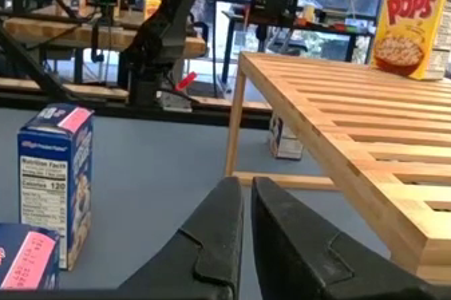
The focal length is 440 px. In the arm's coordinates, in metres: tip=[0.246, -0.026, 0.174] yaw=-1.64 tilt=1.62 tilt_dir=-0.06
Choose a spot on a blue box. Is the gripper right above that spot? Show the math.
Blue box: pixel (3, 260)
Where the gripper would land: (236, 279)
Offset right in the picture ≈ -0.086 m
Offset up in the picture ≈ 0.055 m
Picture right, in the arm's axes = (cos(yaw), sin(yaw)) = (cos(-1.64), sin(-1.64)) = (-0.069, -0.998)
Picture up, in the arm's axes = (-sin(yaw), cos(yaw)) = (0.998, -0.069)
Move = offset right · picture right + offset up · picture up = -0.086 · (-0.069, -0.998) + 0.055 · (0.998, -0.069) = (0.061, 0.082) m
New position = tip + move = (0.246, -0.026) + (0.061, 0.082) = (0.307, 0.056) m
Length of the move = √(0.061² + 0.082²) = 0.102 m
Lined up (within 0.02 m)? 0.102 ≥ 0.02, so no
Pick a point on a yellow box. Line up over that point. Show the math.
Yellow box: pixel (424, 2)
Where the gripper would land: (236, 279)
Offset right in the picture ≈ 0.205 m
Offset up in the picture ≈ 0.370 m
Picture right, in the arm's axes = (cos(yaw), sin(yaw)) = (cos(-1.64), sin(-1.64)) = (-0.069, -0.998)
Picture up, in the arm's axes = (-sin(yaw), cos(yaw)) = (0.998, -0.069)
Move = offset right · picture right + offset up · picture up = 0.205 · (-0.069, -0.998) + 0.370 · (0.998, -0.069) = (0.355, -0.230) m
New position = tip + move = (0.246, -0.026) + (0.355, -0.230) = (0.601, -0.256) m
Length of the move = √(0.355² + (-0.230)²) = 0.423 m
Lined up before the move (within 0.02 m)? 0.423 ≥ 0.02, so no
